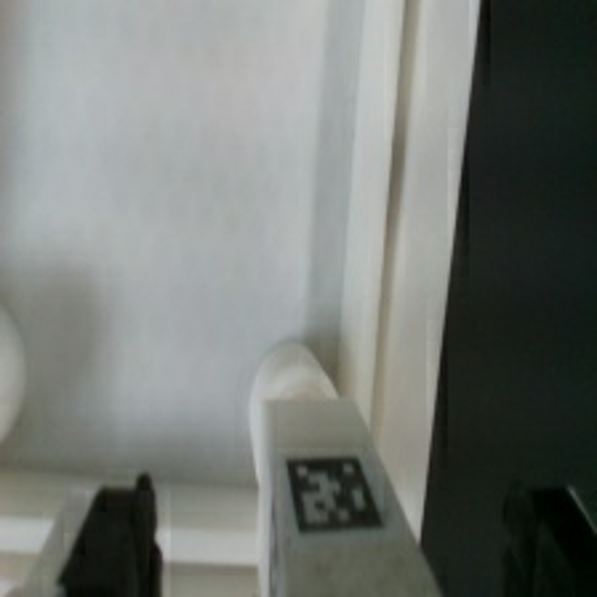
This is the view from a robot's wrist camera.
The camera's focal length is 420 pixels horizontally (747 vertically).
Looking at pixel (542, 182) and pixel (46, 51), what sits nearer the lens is pixel (46, 51).
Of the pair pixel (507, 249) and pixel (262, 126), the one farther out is pixel (507, 249).
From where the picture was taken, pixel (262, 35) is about 0.161 meters away.
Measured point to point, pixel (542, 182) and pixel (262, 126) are 0.126 meters apart.
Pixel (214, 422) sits 0.164 meters from the camera.
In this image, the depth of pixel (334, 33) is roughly 0.166 meters.
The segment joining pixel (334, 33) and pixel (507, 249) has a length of 0.094 meters.
